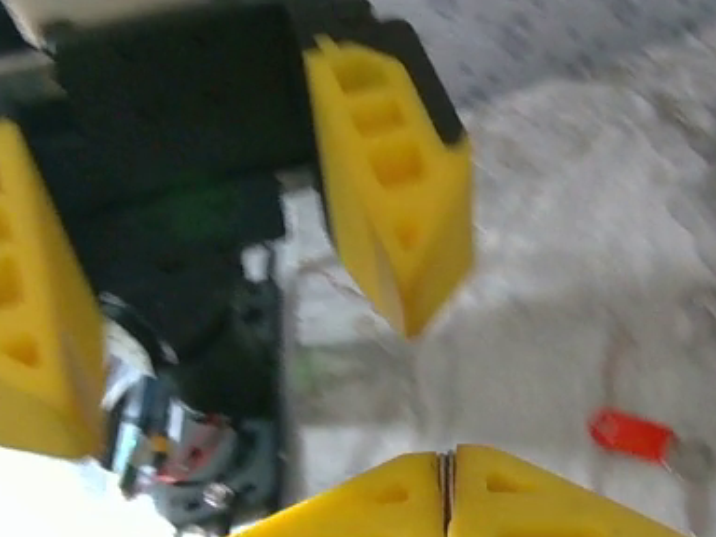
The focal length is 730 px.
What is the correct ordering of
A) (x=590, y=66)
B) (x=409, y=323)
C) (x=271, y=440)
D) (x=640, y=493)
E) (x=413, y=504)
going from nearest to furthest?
(x=413, y=504), (x=409, y=323), (x=640, y=493), (x=271, y=440), (x=590, y=66)

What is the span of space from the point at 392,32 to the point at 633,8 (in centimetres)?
63.5

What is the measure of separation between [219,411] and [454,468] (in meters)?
0.422

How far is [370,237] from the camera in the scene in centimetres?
14.2

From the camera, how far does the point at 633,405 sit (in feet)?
1.345

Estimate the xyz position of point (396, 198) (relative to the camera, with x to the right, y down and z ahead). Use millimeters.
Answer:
(7, -13, 137)

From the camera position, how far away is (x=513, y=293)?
502 mm

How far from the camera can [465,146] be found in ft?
0.471

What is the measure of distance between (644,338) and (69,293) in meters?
0.376

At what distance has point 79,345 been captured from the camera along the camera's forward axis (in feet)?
0.455

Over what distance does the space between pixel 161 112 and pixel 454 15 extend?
57.2cm

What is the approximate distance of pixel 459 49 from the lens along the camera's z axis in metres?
0.710

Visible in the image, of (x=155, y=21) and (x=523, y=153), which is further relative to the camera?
(x=523, y=153)

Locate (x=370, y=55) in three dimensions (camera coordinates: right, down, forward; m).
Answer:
(0.003, -0.046, 0.155)

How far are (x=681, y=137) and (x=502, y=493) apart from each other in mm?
552

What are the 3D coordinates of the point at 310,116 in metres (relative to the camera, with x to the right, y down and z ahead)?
(-0.012, -0.038, 0.181)

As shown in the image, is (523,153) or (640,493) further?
(523,153)

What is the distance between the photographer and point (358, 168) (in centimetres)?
14.0

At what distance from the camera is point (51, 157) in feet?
0.567

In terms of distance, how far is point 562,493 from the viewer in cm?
7.8

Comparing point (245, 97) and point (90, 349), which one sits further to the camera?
point (245, 97)

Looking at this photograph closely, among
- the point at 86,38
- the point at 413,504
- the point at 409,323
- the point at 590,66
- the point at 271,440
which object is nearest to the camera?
the point at 413,504

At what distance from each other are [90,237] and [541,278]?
37.2cm
